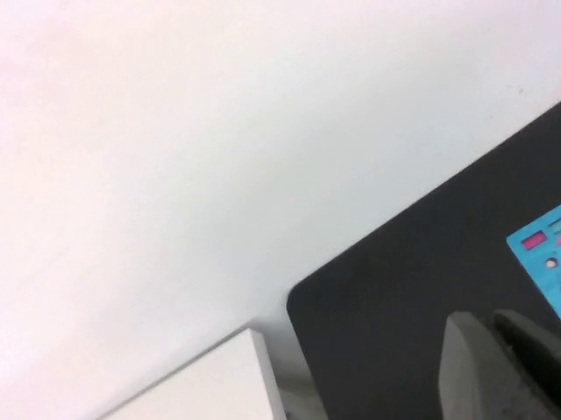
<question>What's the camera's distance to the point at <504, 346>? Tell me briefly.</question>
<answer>Approximately 96 mm.</answer>
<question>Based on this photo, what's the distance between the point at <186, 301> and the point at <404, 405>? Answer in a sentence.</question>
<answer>My estimate is 306 mm.</answer>
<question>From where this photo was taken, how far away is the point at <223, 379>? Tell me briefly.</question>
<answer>Maybe 778 mm.</answer>
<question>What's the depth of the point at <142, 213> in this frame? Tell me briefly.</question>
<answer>Looks like 575 mm.</answer>
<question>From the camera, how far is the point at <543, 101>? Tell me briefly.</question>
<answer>Depth: 654 mm.</answer>
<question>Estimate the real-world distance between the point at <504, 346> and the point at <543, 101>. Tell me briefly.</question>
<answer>roughly 644 mm</answer>
